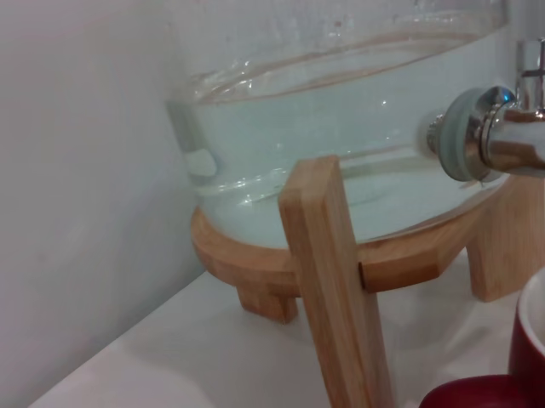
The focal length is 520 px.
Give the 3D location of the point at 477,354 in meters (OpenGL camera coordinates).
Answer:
(0.109, -0.078, -0.272)

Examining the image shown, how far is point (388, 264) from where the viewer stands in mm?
186

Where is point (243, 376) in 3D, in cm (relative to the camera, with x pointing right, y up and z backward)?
(-1.4, -9.9, -30.0)

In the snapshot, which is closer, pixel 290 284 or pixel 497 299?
pixel 290 284

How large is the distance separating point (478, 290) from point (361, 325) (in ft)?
0.506

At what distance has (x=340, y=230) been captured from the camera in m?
0.170

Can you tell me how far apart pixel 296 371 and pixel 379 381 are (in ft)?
0.328

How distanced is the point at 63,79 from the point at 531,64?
0.855 ft

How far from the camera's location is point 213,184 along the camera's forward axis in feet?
0.742

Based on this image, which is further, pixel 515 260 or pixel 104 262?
pixel 104 262

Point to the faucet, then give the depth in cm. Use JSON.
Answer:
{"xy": [494, 137], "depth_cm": 17.7}

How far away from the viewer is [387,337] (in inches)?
11.88

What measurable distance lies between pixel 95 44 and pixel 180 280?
18.8 centimetres

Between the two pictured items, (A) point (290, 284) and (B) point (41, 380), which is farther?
(B) point (41, 380)

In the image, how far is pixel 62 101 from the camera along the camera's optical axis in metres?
0.321

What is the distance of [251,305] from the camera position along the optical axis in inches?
13.85

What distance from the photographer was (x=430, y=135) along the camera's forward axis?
0.192 metres

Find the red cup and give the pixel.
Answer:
[501,393]

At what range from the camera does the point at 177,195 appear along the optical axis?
0.402 meters
